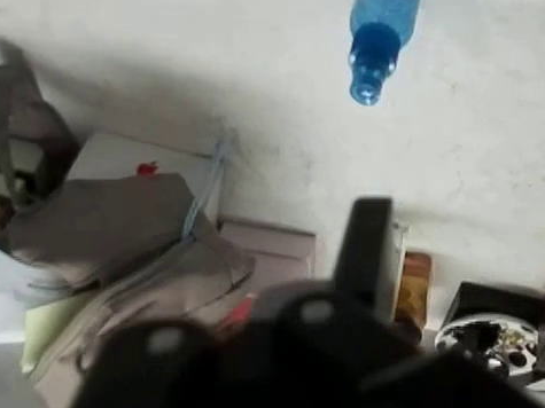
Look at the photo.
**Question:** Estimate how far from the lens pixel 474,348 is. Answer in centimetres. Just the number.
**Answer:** 72.5

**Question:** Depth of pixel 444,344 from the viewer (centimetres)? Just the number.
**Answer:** 73.3

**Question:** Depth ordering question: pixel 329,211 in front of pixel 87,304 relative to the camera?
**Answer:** No

